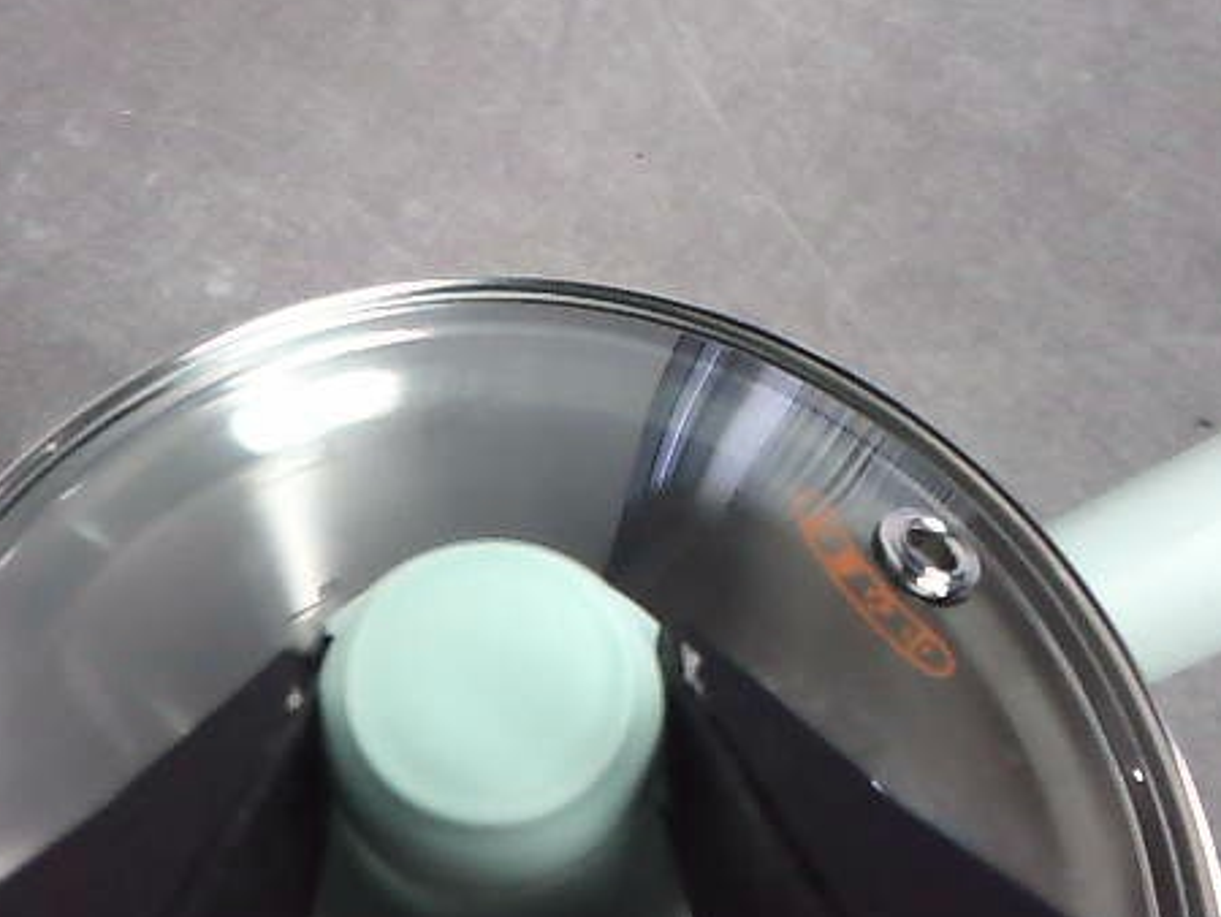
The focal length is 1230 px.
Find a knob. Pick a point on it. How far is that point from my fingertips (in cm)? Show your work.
Where the fingertips would meet: pixel (508, 666), depth ≈ 12.3 cm
Knob: pixel (492, 695), depth ≈ 10.6 cm
Forward = object depth - fingertip depth = 10.6 - 12.3 = -1.7 cm
Right of the fingertips ≈ -0.2 cm
Down from the fingertips ≈ -0.1 cm
Straight-line distance = sqrt(forward^2 + right^2 + down^2) = sqrt((-1.7)^2 + (-0.2)^2 + (-0.1)^2) = 1.7 cm
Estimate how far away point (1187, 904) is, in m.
0.14
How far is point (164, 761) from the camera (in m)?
0.09
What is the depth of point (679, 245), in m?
0.38
